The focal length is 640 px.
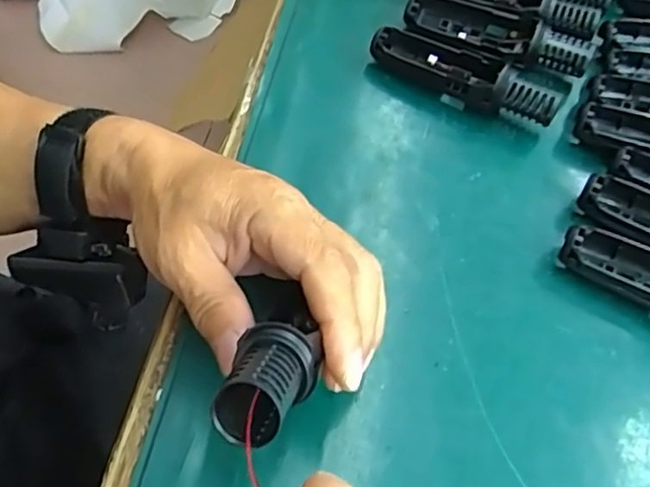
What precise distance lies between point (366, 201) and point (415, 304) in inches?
2.70

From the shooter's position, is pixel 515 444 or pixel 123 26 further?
pixel 123 26

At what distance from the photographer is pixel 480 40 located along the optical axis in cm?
43.3

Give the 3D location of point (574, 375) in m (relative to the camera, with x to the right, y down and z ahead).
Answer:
(0.123, 0.065, 0.329)

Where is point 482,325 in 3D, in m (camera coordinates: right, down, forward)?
(0.081, 0.042, 0.339)

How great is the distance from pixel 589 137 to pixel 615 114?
0.030 metres

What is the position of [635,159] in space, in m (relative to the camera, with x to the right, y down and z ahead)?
(0.182, -0.050, 0.385)

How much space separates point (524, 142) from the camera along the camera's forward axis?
0.411 metres

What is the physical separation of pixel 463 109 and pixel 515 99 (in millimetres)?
33

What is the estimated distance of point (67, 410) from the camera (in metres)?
0.446

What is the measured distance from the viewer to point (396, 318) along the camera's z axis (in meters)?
0.336

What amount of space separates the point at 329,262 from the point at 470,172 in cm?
16.8

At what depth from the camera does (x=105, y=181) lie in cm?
31.0

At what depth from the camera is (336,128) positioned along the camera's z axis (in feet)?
1.304

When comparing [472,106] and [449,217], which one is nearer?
[449,217]

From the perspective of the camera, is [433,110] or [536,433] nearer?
[536,433]

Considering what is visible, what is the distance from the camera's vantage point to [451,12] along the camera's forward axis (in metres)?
0.440

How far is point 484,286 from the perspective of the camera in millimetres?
351

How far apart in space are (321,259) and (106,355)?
0.318 m

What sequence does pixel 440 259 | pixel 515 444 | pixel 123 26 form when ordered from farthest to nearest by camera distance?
pixel 123 26 > pixel 440 259 > pixel 515 444

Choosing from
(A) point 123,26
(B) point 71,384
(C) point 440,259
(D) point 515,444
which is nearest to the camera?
(D) point 515,444

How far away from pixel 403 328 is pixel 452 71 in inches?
6.72

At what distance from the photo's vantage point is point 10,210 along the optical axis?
33.9cm
